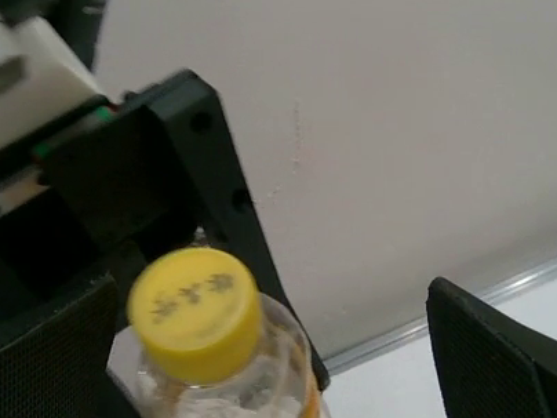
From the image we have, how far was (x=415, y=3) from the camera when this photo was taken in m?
0.58

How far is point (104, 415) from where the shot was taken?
0.608ft

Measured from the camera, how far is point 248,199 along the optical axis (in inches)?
7.84

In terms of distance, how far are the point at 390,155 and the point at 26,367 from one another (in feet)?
1.95

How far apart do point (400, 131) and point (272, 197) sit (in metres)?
0.17

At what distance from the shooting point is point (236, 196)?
0.20 metres

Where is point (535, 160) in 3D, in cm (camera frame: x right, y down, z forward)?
(32.7, -6.1, 67.5)

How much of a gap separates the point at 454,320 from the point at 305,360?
0.170 feet

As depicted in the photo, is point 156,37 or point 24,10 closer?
point 24,10

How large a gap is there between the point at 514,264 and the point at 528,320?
0.431ft

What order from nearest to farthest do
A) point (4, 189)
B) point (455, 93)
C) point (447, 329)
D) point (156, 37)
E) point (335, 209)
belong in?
1. point (447, 329)
2. point (4, 189)
3. point (156, 37)
4. point (455, 93)
5. point (335, 209)

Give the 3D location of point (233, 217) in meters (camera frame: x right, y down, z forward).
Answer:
(-0.016, 0.003, 0.195)

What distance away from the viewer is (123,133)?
0.594 feet

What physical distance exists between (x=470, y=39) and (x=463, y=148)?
13.0cm

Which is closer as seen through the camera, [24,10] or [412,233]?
[24,10]

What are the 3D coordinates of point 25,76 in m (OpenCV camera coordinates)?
(-0.072, -0.038, 0.157)

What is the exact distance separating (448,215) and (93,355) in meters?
0.63

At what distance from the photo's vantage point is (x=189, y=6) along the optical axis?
1.830ft

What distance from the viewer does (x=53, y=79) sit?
0.17 meters

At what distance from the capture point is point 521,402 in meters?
0.08

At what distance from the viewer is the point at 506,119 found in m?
0.65

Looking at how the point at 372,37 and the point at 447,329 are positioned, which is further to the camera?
the point at 372,37

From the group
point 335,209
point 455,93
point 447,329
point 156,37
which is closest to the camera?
point 447,329
